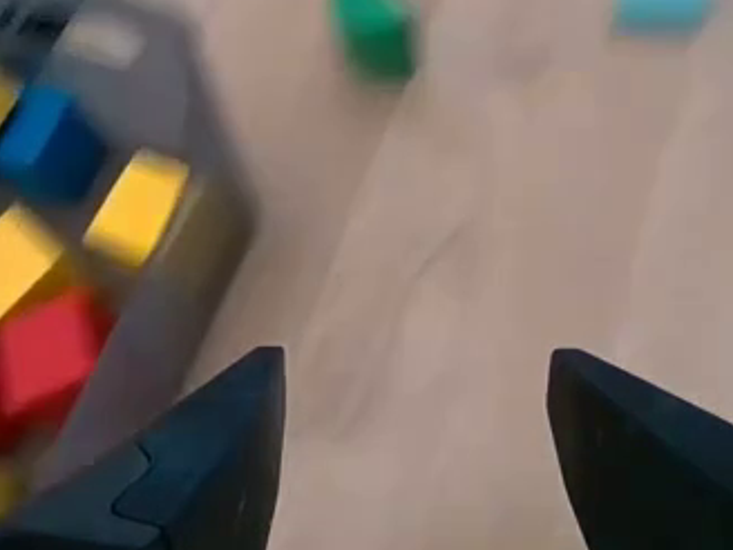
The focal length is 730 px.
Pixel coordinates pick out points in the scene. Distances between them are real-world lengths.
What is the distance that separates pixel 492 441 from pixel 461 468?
0.041ft

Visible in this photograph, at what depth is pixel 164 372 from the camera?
0.744ft

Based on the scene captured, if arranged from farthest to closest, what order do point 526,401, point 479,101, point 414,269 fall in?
1. point 479,101
2. point 414,269
3. point 526,401

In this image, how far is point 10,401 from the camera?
215 mm

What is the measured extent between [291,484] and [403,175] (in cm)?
11.2

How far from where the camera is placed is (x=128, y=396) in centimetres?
20.9

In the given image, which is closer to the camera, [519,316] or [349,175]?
[519,316]

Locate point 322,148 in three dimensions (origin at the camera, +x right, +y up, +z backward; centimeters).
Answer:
(-1.6, 4.7, -26.9)

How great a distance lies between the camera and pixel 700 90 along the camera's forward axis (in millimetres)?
252

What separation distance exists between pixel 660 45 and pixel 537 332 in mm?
117

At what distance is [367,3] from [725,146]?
13.1 centimetres

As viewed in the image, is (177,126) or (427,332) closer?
(427,332)

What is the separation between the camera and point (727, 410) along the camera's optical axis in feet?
0.693

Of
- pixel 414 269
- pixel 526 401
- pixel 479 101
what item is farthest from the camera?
pixel 479 101

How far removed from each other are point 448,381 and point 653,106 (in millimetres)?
121

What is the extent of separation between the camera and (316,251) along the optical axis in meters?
0.253

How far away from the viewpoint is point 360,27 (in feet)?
0.824

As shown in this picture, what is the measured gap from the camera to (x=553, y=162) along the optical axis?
25.1 centimetres

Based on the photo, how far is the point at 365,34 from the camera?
25.3 centimetres

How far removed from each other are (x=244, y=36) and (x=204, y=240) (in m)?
0.113

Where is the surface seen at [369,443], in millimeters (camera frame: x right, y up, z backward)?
(1, -52, -224)

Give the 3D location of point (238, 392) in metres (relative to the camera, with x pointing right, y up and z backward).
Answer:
(-0.016, -0.014, -0.089)

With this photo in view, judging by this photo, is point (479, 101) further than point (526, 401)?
Yes
